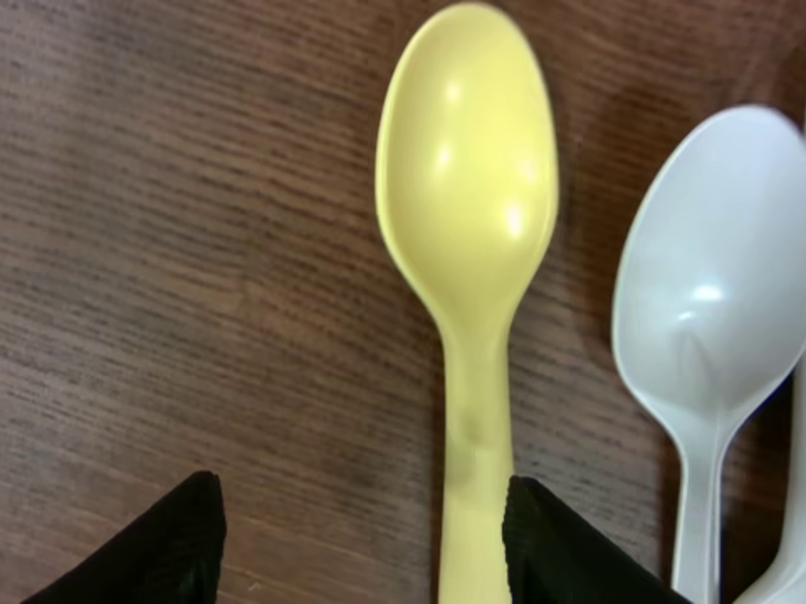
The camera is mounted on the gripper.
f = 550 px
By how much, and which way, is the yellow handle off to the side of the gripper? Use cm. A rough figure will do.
Right by 2 cm.
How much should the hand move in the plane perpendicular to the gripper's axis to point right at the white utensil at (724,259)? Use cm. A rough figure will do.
Right by 7 cm; up by 4 cm.
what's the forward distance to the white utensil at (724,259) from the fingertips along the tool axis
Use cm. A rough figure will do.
2 cm.
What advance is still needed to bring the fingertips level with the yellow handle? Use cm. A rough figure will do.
2 cm.
